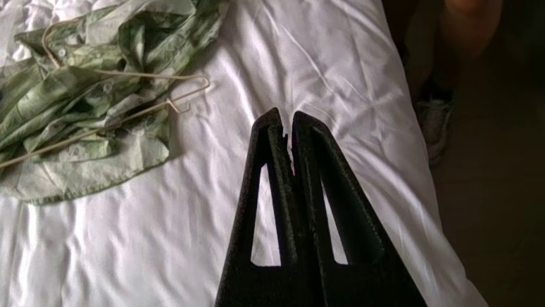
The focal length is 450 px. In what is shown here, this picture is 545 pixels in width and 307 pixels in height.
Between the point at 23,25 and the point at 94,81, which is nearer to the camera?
the point at 94,81

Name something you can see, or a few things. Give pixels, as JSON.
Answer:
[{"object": "hanger", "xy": [92, 132]}]

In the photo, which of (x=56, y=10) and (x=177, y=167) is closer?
(x=177, y=167)

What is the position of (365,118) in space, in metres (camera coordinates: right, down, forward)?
(0.135, -0.051, 0.671)

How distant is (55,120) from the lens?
0.635m

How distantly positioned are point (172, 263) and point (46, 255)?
16.9cm

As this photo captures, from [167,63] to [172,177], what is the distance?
19.6cm

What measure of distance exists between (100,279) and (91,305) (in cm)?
3.2

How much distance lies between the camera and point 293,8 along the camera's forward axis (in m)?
0.775

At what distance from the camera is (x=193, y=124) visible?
67.0 centimetres

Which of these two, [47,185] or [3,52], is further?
[3,52]

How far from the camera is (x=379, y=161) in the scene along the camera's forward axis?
0.641 meters

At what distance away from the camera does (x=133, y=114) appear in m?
0.668

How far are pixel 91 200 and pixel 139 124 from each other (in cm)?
12.9

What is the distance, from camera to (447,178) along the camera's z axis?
1.355m

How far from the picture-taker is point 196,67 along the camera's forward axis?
0.719 meters

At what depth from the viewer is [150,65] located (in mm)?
706

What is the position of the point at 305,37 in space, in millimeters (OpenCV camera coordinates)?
(53, -189, 741)
